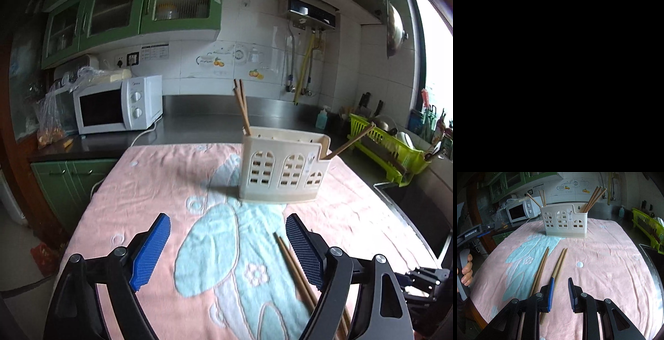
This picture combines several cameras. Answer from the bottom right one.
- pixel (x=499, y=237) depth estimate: 89.2 cm
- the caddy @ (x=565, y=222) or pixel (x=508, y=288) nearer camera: Pixel (x=508, y=288)
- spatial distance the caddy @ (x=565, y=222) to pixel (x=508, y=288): 30.5 cm
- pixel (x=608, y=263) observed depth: 20.9 cm
